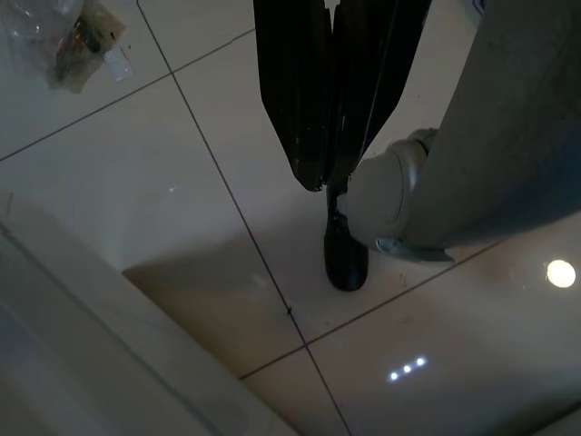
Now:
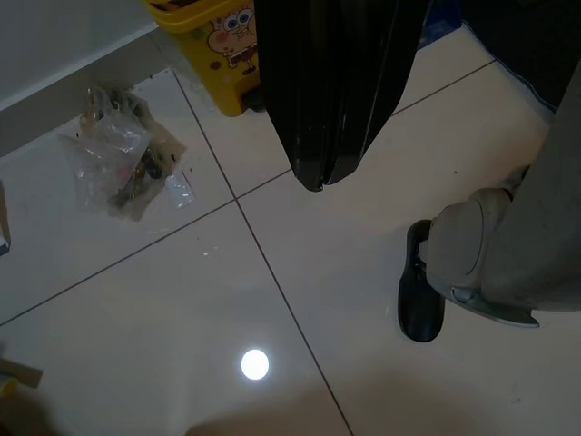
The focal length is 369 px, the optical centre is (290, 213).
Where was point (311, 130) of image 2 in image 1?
on the gripper
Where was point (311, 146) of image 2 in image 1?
on the gripper
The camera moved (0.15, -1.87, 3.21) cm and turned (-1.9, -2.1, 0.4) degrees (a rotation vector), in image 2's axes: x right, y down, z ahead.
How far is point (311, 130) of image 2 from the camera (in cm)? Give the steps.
Match in image 1: it moves with the camera, so can't triangulate
Estimated depth ≈ 7.6 cm
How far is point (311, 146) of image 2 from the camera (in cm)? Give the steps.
Match in image 1: it moves with the camera, so can't triangulate
Estimated depth ≈ 8.1 cm
